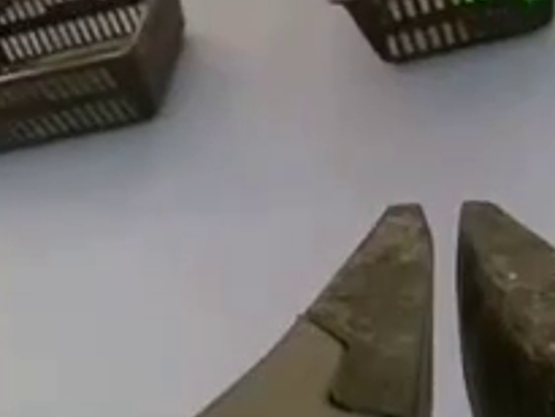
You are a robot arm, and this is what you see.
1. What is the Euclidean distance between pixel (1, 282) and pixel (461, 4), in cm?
About 25.0 cm.
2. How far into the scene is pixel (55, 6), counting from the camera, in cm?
53.2 cm from the camera.
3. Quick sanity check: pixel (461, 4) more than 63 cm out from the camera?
No.
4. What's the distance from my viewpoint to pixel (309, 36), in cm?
Roughly 48.3 cm.
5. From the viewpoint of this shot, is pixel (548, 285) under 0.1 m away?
Yes.
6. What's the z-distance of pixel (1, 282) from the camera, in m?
It's about 0.426 m away.
